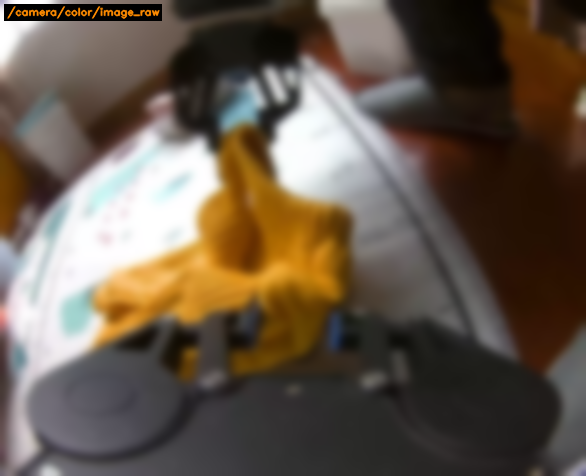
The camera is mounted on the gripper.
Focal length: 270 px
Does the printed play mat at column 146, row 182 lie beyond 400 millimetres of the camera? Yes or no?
Yes
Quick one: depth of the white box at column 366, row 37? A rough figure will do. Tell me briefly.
The depth is 380 millimetres.
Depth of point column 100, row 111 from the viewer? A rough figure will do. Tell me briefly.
Looks like 1155 millimetres.
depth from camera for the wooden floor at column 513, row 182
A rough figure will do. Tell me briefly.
I'd estimate 226 millimetres.
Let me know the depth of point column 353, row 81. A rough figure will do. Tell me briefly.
The camera is 447 millimetres from point column 353, row 81.
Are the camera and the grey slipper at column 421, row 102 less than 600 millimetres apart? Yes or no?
Yes
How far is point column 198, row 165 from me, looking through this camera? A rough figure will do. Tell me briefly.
The camera is 448 millimetres from point column 198, row 165.
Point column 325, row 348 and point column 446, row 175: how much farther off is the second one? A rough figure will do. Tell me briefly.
Approximately 65 millimetres.
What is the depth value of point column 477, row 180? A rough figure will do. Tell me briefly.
It's roughly 245 millimetres from the lens.
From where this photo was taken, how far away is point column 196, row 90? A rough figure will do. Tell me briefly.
Roughly 201 millimetres from the viewpoint.
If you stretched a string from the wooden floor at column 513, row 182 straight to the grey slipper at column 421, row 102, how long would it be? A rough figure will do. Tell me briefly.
Estimated: 166 millimetres.
